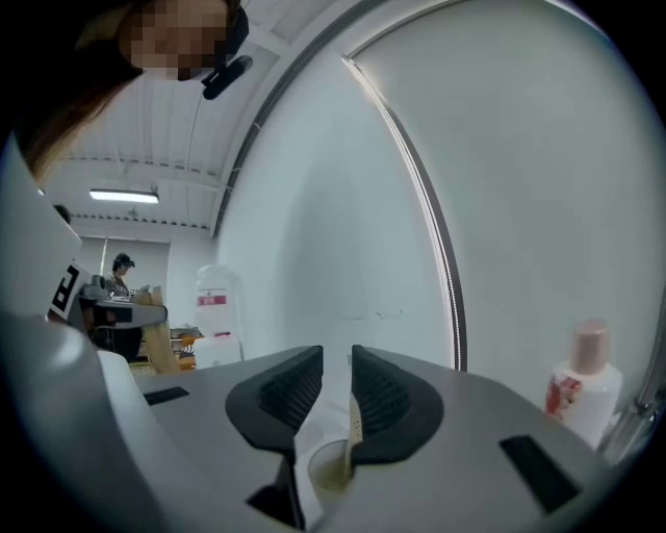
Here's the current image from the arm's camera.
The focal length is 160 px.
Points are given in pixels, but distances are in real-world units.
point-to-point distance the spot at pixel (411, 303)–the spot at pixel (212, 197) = 3633 millimetres.
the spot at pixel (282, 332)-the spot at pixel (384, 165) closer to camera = The spot at pixel (384, 165).
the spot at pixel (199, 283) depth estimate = 872 millimetres.
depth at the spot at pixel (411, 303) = 214 millimetres.
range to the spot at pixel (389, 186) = 253 millimetres.
